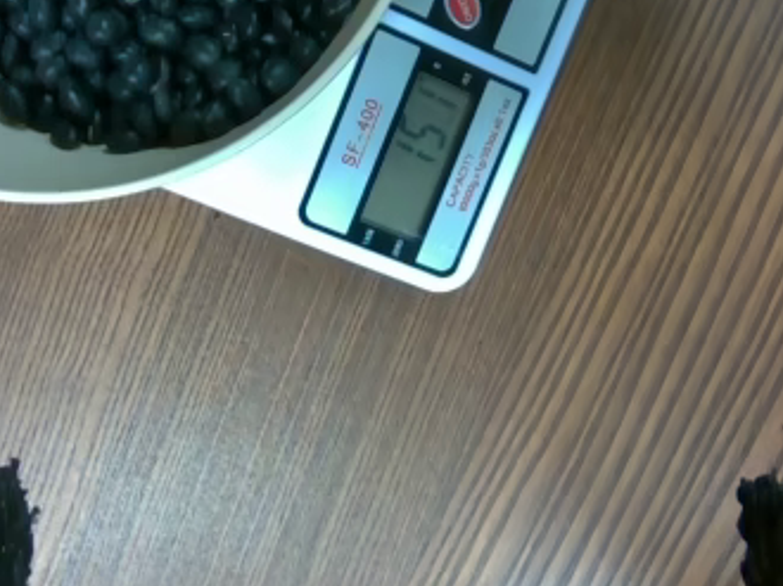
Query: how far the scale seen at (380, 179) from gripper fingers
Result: 6.5 inches
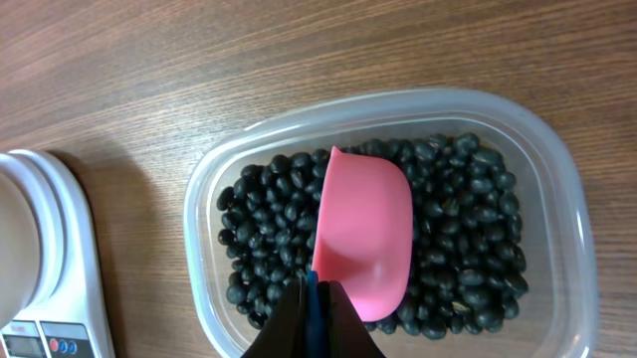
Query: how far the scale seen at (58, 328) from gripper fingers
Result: 12.6 inches
